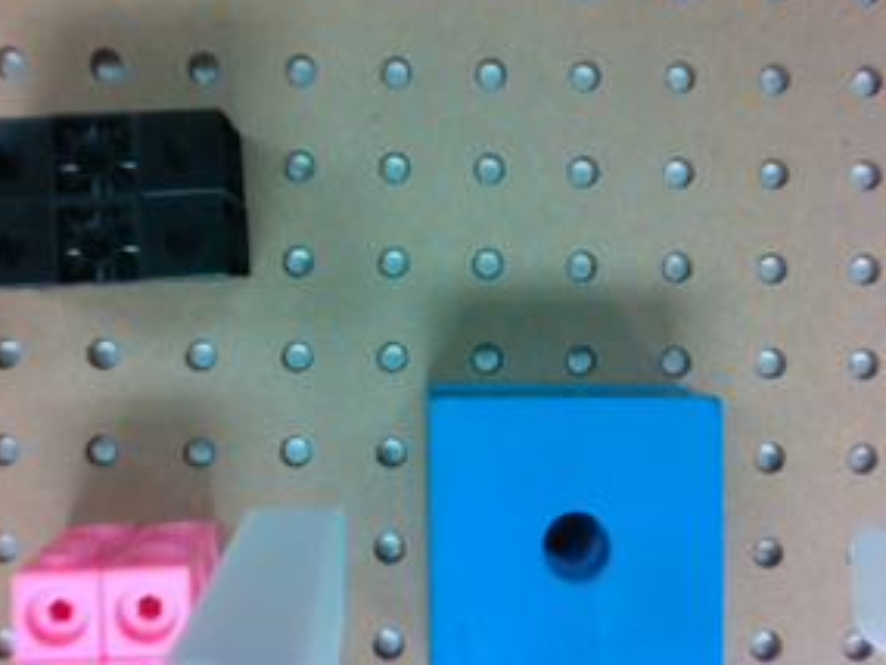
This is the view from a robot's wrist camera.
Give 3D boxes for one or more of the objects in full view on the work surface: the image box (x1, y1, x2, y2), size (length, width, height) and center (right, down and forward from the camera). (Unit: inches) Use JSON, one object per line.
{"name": "black plastic block", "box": [143, 193, 249, 277], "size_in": [0.8, 0.7, 1.5], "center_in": [-2.2, -0.9, 8.7]}
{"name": "black plastic block", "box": [137, 109, 242, 199], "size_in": [0.8, 0.7, 1.5], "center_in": [-2.3, -1.6, 8.7]}

